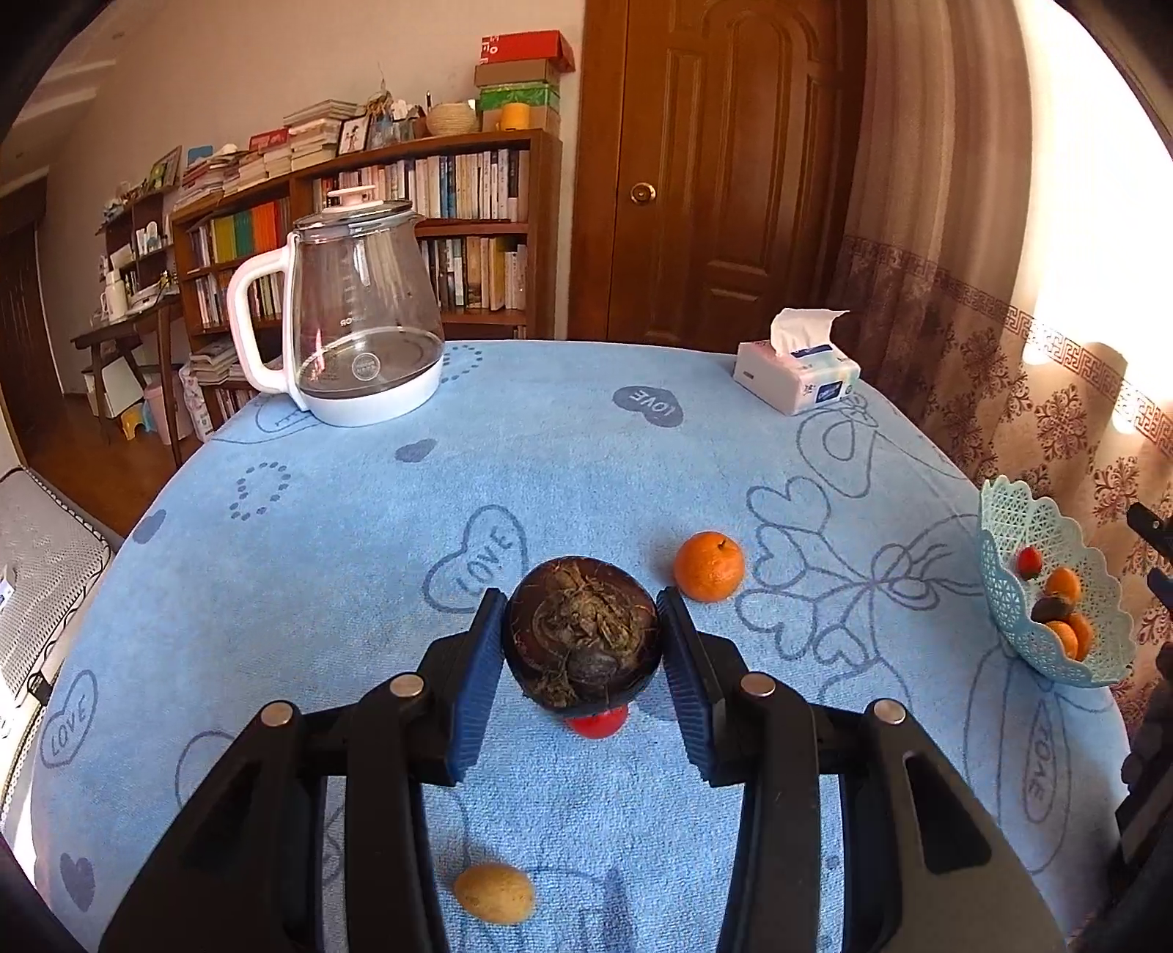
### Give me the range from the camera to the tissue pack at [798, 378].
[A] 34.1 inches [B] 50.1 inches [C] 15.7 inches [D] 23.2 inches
[C] 15.7 inches

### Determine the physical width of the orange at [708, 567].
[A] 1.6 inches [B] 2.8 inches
[A] 1.6 inches

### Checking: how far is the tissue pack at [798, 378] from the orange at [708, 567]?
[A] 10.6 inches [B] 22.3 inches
[A] 10.6 inches

